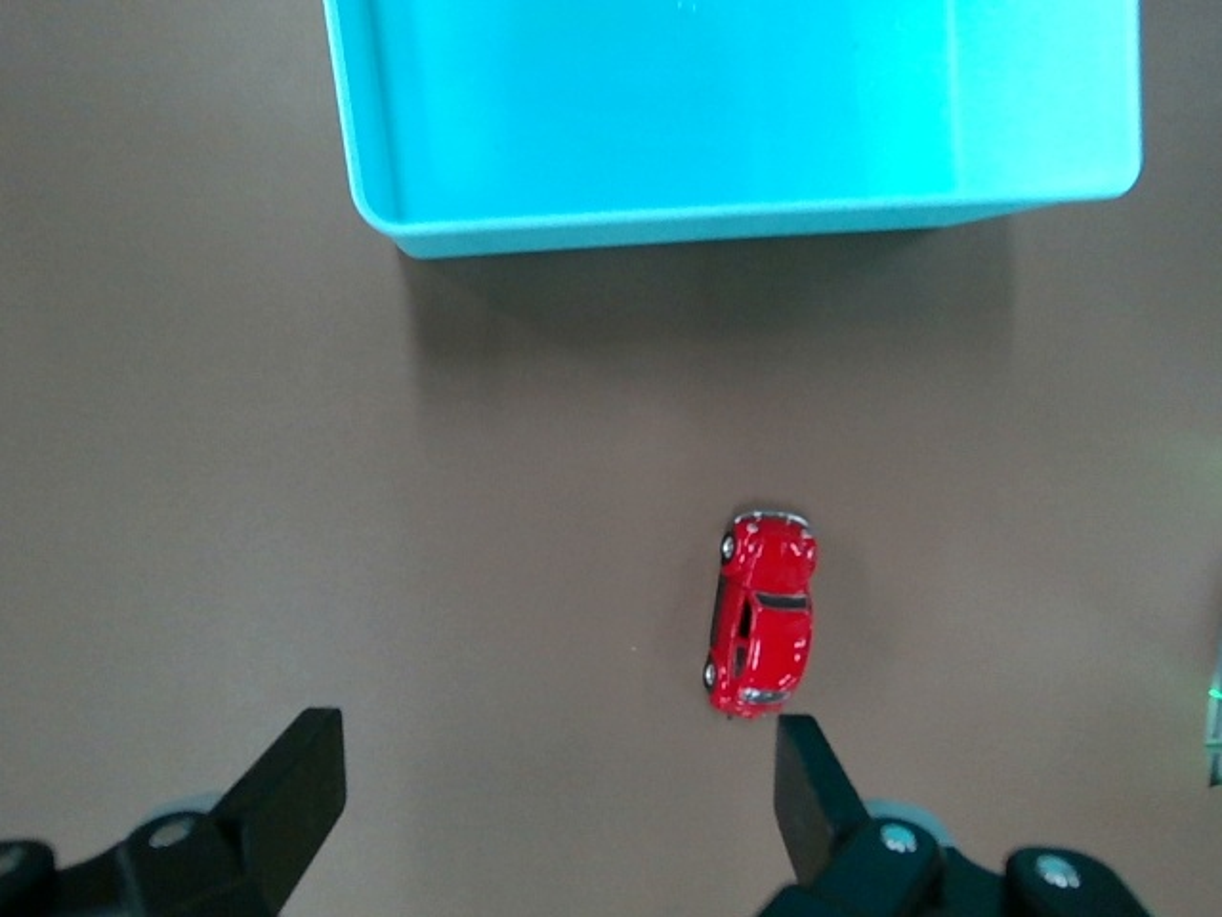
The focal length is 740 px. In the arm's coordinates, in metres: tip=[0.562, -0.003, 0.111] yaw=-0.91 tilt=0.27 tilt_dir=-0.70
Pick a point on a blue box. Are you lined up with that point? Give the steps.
Blue box: at (516, 125)
Going straight down, the gripper lands at: (483, 569)
Error right in the image ≈ 0.017 m
Error up in the image ≈ 0.196 m
Image right, in the arm's axes = (cos(yaw), sin(yaw)) = (cos(-0.91), sin(-0.91)) = (0.614, -0.790)
Image up, in the arm's axes = (-sin(yaw), cos(yaw)) = (0.790, 0.614)
Move = error right × image right + error up × image up = 0.017 × (0.614, -0.790) + 0.196 × (0.790, 0.614) = (0.165, 0.107) m
Target = tip + move = (0.562, -0.003) + (0.165, 0.107) = (0.727, 0.104) m
Distance to move = √(0.165² + 0.107²) = 0.197 m
Lined up (within 0.02 m)? 0.197 ≥ 0.02, so no
